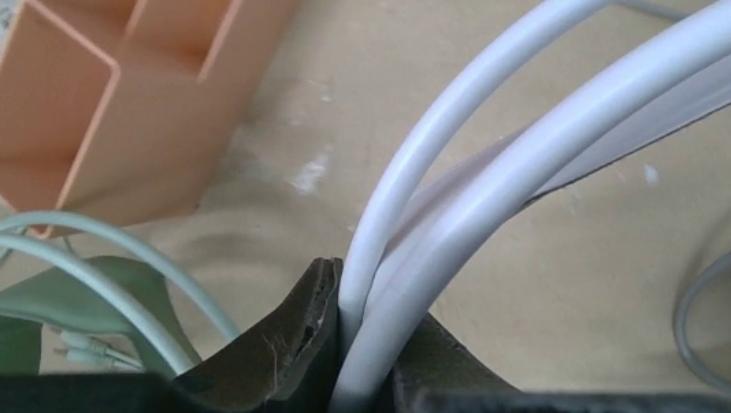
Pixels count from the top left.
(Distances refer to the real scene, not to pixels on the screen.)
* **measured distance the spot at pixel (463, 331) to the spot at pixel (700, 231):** 10.8 cm.
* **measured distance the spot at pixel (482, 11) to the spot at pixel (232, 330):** 16.8 cm.
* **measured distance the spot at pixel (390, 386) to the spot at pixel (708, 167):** 19.0 cm.
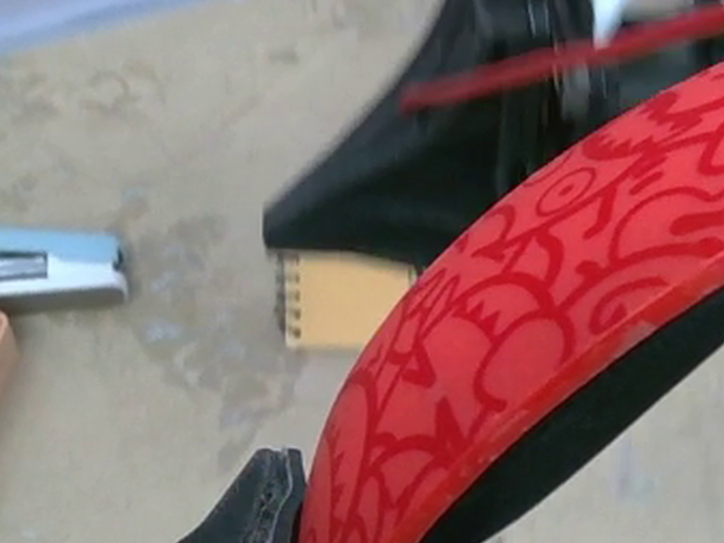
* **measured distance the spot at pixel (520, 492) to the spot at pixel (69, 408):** 48.4 cm.
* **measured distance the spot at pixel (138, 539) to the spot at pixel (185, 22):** 38.1 cm.
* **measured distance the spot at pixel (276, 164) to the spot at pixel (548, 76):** 41.4 cm.
